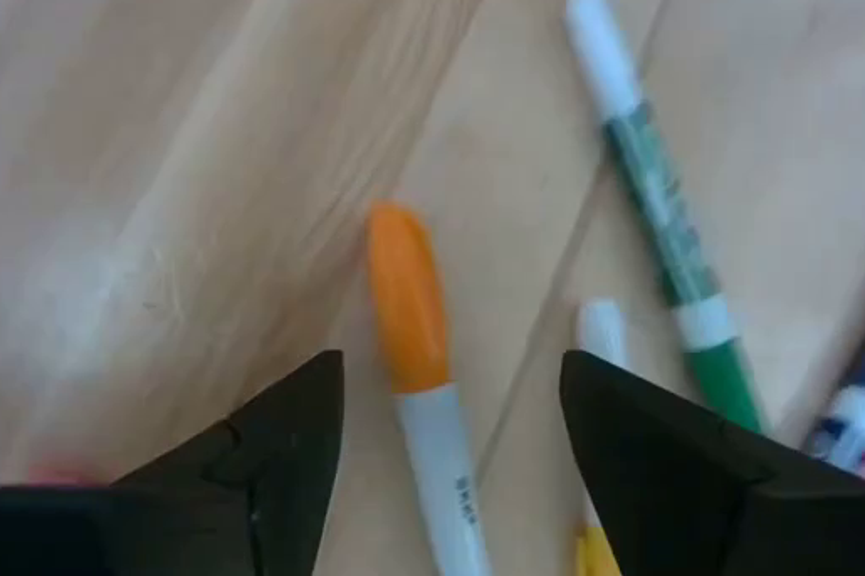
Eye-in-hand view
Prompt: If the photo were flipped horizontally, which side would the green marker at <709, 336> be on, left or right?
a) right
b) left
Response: b

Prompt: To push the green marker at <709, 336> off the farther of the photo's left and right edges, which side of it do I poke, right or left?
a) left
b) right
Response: b

